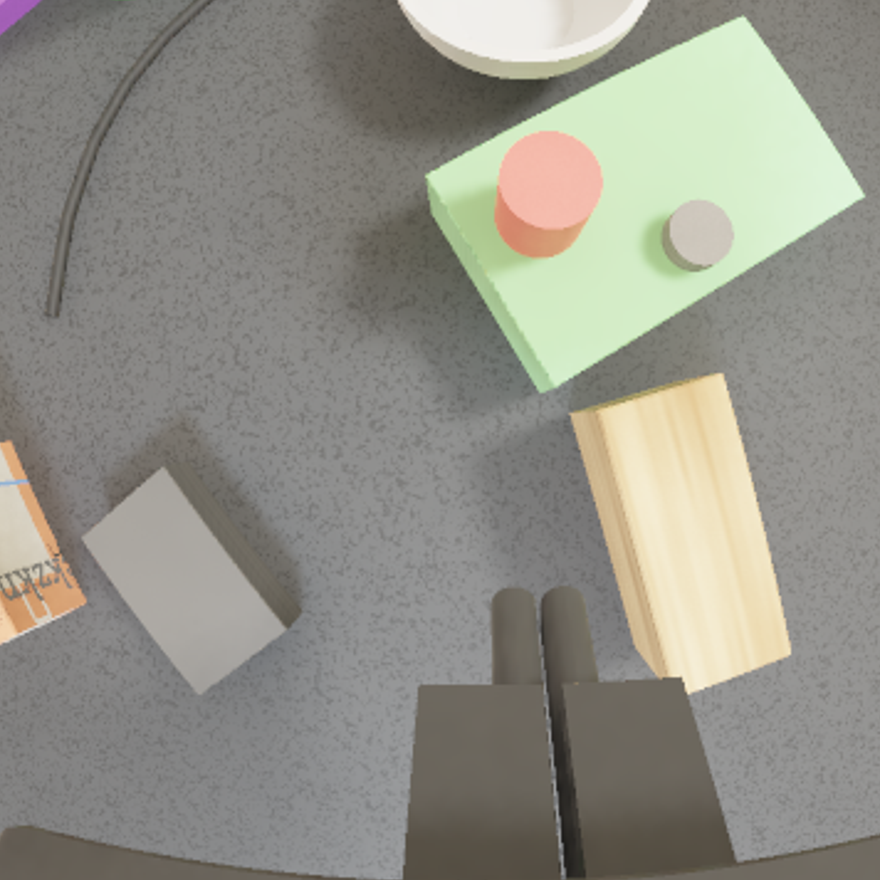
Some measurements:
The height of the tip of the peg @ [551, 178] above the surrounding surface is 3 centimeters.
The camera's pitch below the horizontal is 87°.
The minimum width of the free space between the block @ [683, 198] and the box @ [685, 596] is 1 centimeter.
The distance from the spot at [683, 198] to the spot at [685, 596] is 11 centimeters.
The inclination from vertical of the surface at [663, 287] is 90°.
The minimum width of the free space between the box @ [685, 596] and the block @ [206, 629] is 10 centimeters.
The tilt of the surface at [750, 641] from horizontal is 0°.
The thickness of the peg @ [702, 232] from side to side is 2 centimeters.
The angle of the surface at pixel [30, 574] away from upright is 0°.
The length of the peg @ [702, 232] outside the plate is 1 centimeter.
